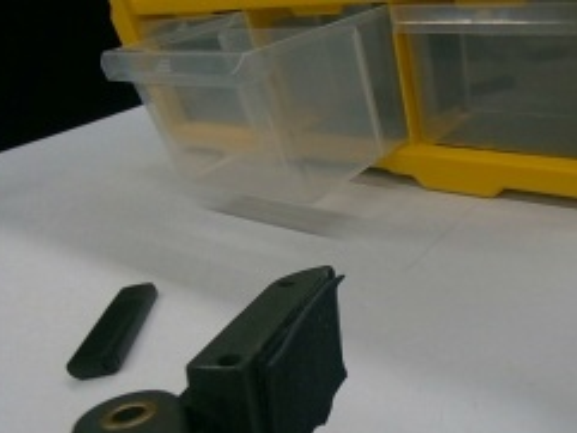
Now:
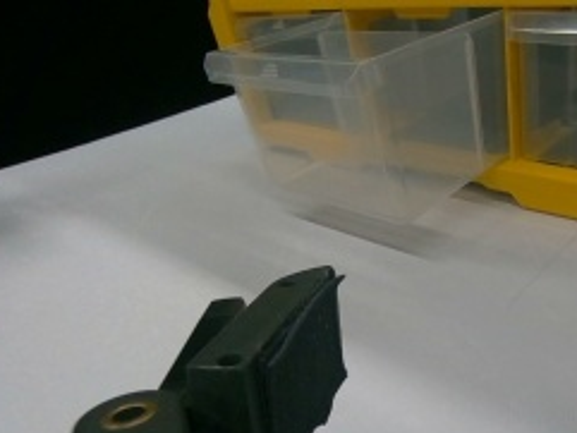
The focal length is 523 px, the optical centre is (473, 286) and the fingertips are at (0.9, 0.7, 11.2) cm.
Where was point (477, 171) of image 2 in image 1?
[377, 155]
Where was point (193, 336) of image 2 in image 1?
[102, 322]
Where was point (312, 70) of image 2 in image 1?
[204, 62]
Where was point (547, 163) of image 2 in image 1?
[444, 146]
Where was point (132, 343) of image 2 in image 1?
[43, 331]
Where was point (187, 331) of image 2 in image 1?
[98, 316]
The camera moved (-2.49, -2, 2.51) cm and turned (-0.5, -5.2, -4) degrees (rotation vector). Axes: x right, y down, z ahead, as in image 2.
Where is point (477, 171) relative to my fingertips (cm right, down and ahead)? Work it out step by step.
In image 1: (377, 155)
Lens distortion: small
Without the rotation = (377, 155) rotated by (0.5, 5.2, 4) degrees = (435, 147)
Parallax in x = 435 - 477 = -42 px
Pixels from centre = 435 - 473 = -38 px
Depth = (focal length × move right - pixels from centre × move ahead) / parallax = (523 × (-2.49) - (-38) × 2.51) / (-42) = (-1302.27 - (-95.38)) / (-42) = -1206.89 / (-42) = 28.7 cm
Right of the camera = (x - centre x) × depth / focal length = (477 - 473) × 28.7 / 523 = 0.2 cm
Down from the camera = (y - centre y) × depth / focal length = (171 - 286) × 28.7 / 523 = -6.3 cm
From the fingertips = (right, down, depth) - fingertips = (0.2, -6.3, 28.7) - (0.9, 0.7, 11.2) = (-0.7, -7.0, 17.5) cm
Between the fingers? no
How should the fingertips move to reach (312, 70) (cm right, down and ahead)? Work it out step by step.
In image 1: (204, 62)
Lens distortion: small
Without the rotation = (204, 62) rotated by (0.5, 5.2, 4) degrees = (276, 50)
Parallax in x = 276 - 312 = -36 px
Pixels from centre = 276 - 473 = -197 px
Depth = (focal length × move right - pixels from centre × move ahead) / parallax = (523 × (-2.49) - (-197) × 2.51) / (-36) = (-1302.27 - (-494.47)) / (-36) = -807.8 / (-36) = 22.4 cm
Right of the camera = (x - centre x) × depth / focal length = (312 - 473) × 22.4 / 523 = -6.9 cm
Down from the camera = (y - centre y) × depth / focal length = (70 - 286) × 22.4 / 523 = -9.3 cm
From the fingertips = (right, down, depth) - fingertips = (-6.9, -9.3, 22.4) - (0.9, 0.7, 11.2) = (-7.8, -10.0, 11.2) cm
Between the fingers? no
